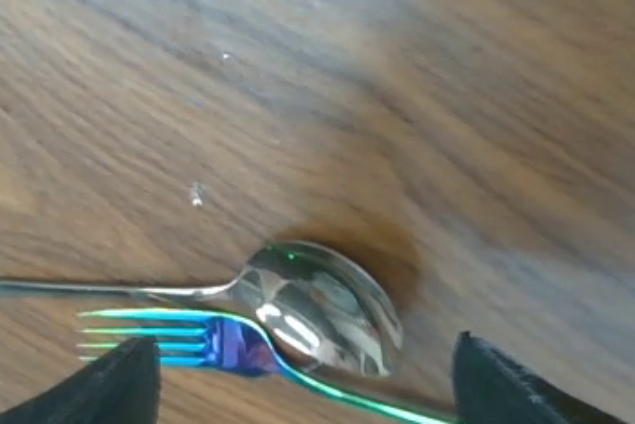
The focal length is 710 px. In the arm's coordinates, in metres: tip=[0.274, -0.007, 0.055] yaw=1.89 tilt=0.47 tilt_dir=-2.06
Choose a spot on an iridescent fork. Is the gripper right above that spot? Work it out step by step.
Iridescent fork: at (197, 340)
Going straight down, the gripper lands at: (349, 271)
Offset right in the picture ≈ -0.050 m
Offset up in the picture ≈ -0.039 m
Picture right, in the arm's axes = (cos(yaw), sin(yaw)) = (cos(1.89), sin(1.89)) = (-0.314, 0.949)
Picture up, in the arm's axes = (-sin(yaw), cos(yaw)) = (-0.949, -0.314)
Move = offset right × picture right + offset up × picture up = -0.050 × (-0.314, 0.949) + (-0.039) × (-0.949, -0.314) = (0.053, -0.035) m
Target = tip + move = (0.274, -0.007) + (0.053, -0.035) = (0.327, -0.042) m
Distance to move = √(0.053² + (-0.035)²) = 0.064 m
Lined up (within 0.02 m)? 0.064 ≥ 0.02, so no
